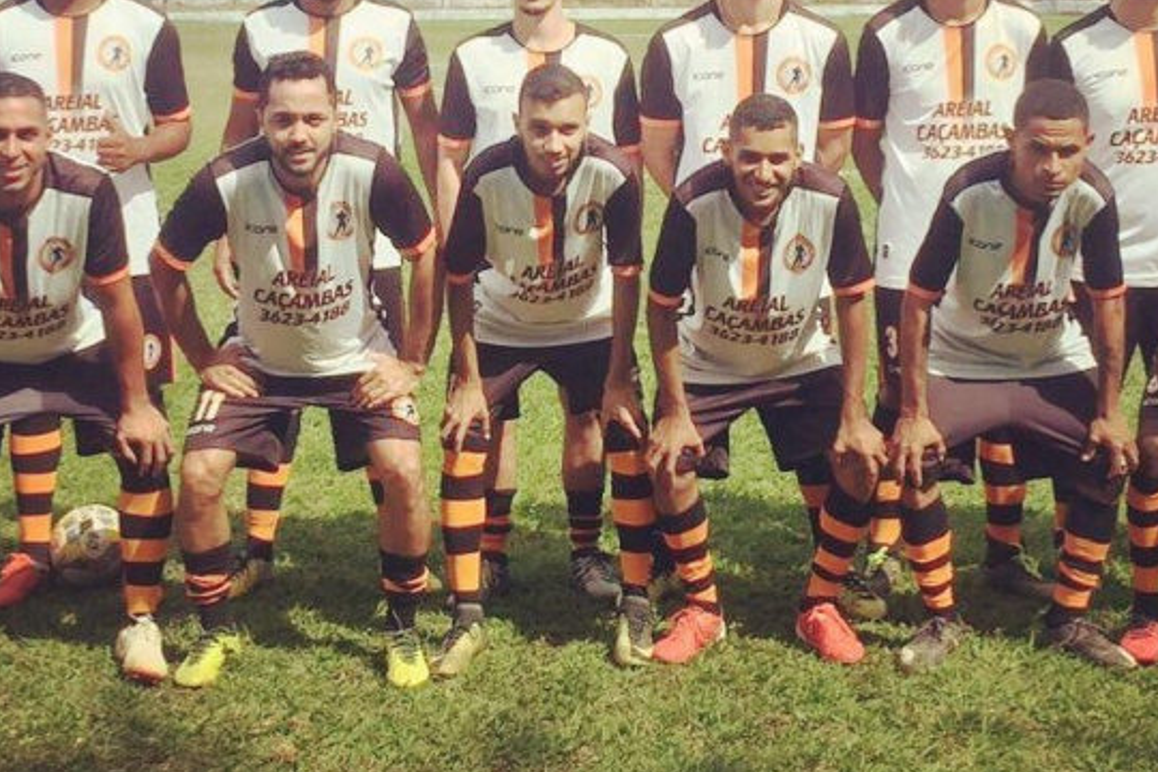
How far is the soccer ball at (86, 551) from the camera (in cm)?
603.1
